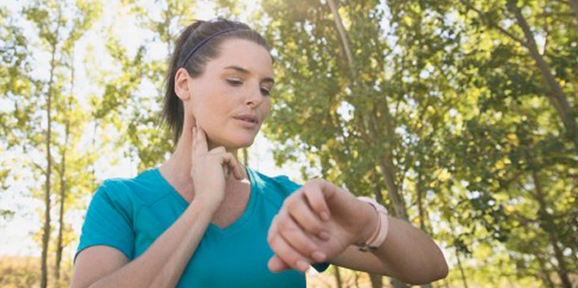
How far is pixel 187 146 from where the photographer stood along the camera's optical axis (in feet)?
6.97

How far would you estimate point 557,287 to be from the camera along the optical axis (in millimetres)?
19270

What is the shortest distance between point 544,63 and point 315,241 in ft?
36.7

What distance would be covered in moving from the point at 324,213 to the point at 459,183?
9.98 metres

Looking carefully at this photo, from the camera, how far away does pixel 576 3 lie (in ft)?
30.3

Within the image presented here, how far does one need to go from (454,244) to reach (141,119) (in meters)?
10.1

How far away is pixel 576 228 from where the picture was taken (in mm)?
10091

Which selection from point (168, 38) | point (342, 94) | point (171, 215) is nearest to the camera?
point (171, 215)

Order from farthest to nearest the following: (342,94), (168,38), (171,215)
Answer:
1. (168,38)
2. (342,94)
3. (171,215)

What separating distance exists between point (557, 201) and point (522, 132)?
33.1 feet

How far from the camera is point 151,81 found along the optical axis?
16.4 m

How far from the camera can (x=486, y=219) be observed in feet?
28.5

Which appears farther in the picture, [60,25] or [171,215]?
[60,25]

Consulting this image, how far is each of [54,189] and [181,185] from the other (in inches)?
739

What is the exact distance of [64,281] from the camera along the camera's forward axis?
19268 mm

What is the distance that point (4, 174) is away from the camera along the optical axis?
17662mm

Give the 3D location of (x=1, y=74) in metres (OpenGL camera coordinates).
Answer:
(-8.76, 2.12, -16.34)

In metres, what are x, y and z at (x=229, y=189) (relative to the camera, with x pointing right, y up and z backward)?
(-0.23, -0.18, -2.06)

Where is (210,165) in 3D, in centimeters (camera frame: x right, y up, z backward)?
(-28, -7, -188)

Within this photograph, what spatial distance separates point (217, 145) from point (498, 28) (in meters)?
9.87

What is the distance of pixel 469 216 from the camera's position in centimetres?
860

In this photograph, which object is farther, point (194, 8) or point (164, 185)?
point (194, 8)
